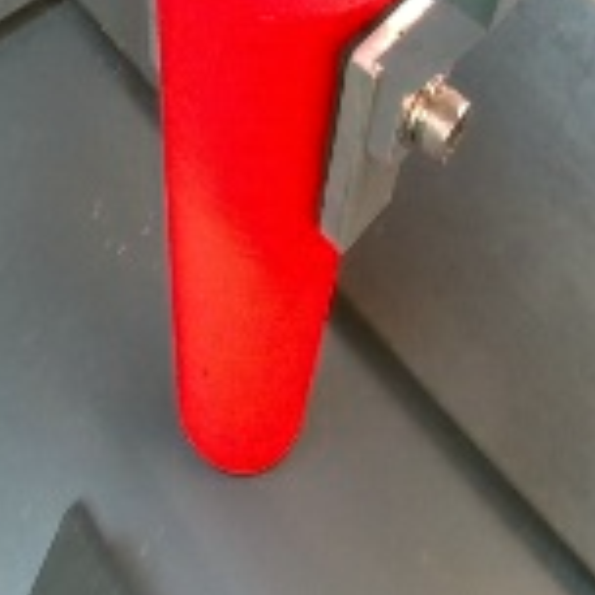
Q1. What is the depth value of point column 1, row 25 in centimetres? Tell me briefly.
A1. Roughly 31.4cm.

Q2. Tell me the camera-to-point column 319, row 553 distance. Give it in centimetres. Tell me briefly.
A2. It's 22.2cm away.

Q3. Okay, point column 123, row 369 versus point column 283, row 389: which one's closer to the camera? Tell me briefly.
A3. Point column 283, row 389.

